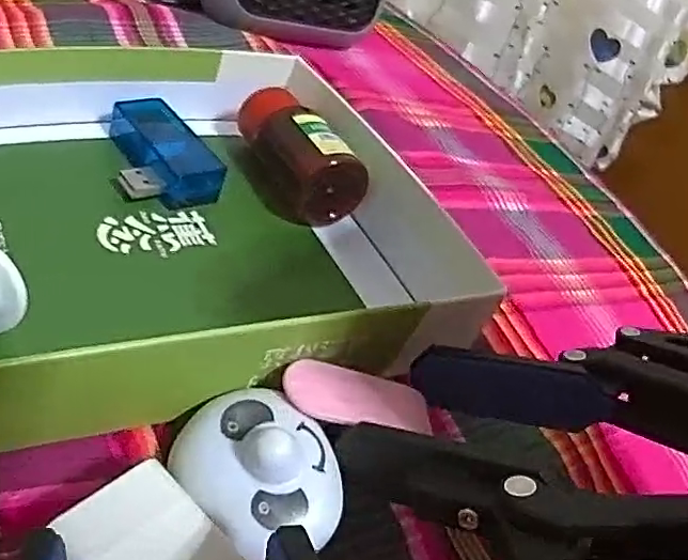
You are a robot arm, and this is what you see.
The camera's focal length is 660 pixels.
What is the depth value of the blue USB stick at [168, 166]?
Approx. 21.6 cm.
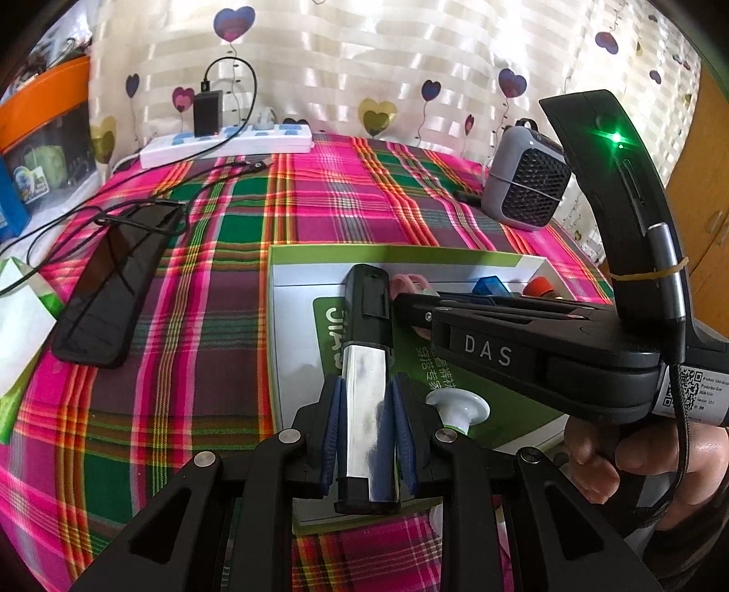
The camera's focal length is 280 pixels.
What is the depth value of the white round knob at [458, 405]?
Approx. 12.0 cm.
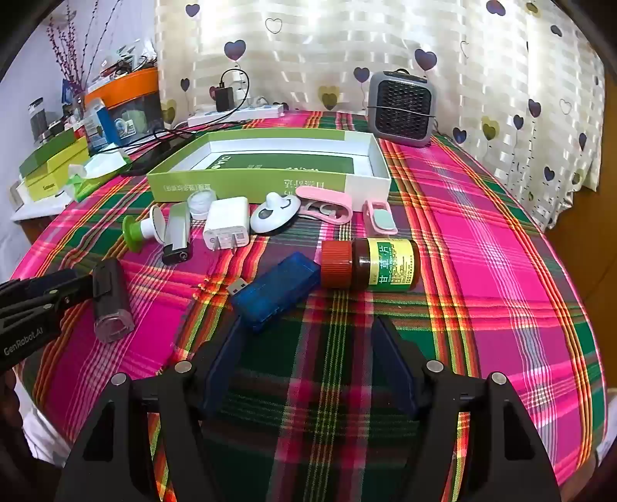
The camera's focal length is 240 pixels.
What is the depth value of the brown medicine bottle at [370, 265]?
Approx. 12.1 cm.
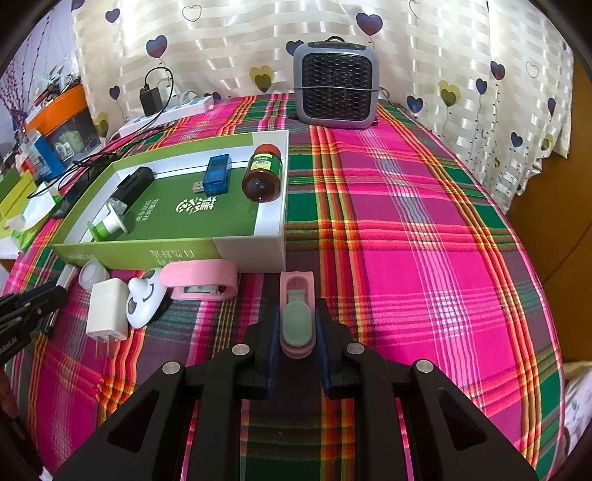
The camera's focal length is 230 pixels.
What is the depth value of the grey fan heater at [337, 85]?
Approx. 23.8 cm.
